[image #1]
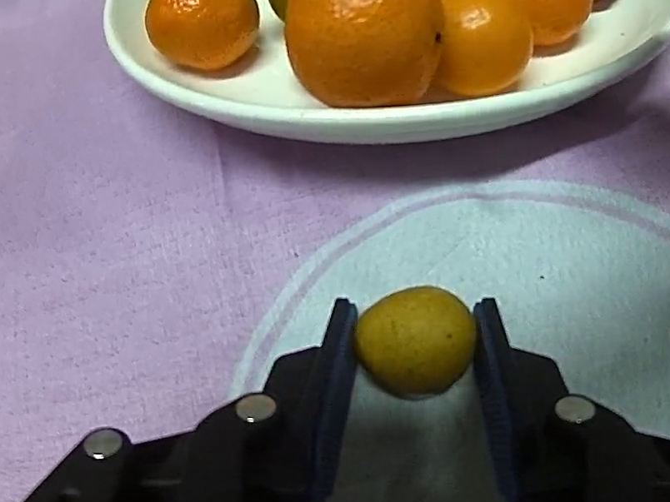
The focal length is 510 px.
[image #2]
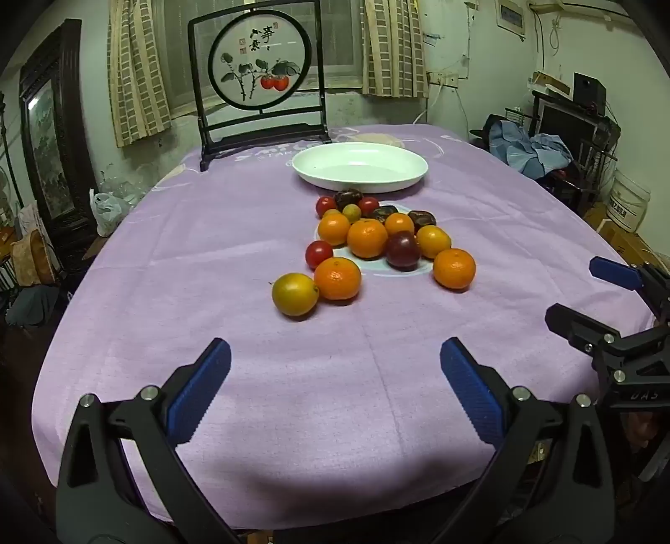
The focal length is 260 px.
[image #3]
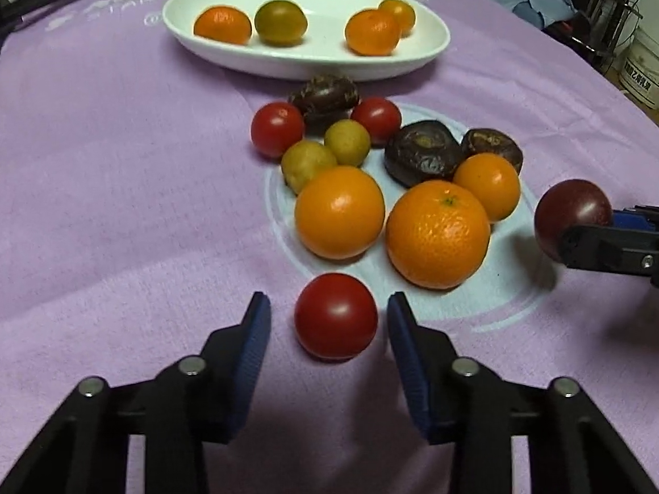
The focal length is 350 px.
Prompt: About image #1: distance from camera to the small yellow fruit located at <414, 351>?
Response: 103 millimeters

